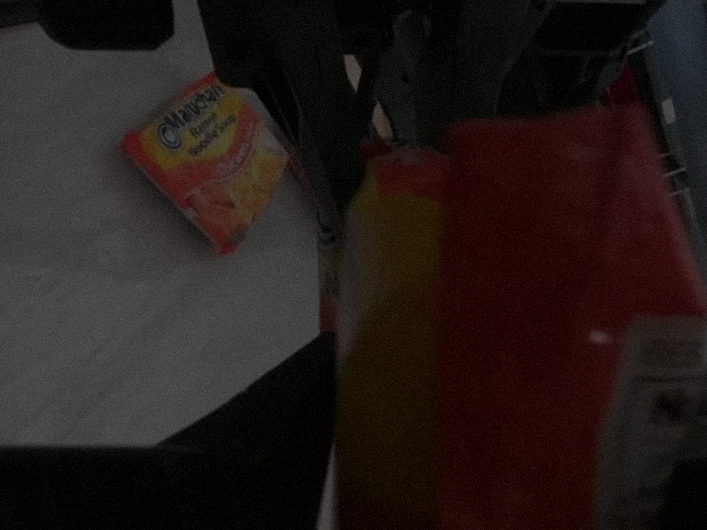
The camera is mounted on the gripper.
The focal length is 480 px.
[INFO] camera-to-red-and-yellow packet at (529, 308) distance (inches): 2
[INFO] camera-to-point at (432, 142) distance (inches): 5
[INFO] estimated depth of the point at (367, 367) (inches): 3
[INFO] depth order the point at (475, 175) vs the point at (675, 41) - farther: point at (675, 41)
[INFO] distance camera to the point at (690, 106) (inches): 165
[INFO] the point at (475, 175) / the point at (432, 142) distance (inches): 3
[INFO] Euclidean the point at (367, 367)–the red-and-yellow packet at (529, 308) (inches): 1
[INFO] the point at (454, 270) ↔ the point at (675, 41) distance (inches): 208
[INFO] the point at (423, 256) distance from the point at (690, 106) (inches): 210
